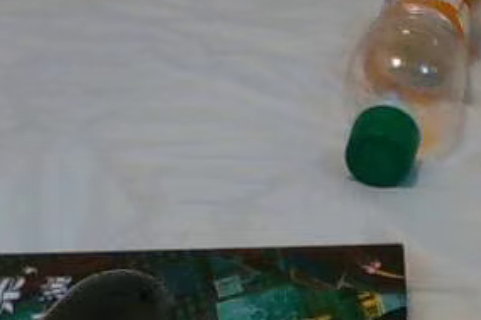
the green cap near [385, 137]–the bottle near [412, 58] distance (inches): 3.3
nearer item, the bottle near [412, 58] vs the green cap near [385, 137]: green cap
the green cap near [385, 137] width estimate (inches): 1.1
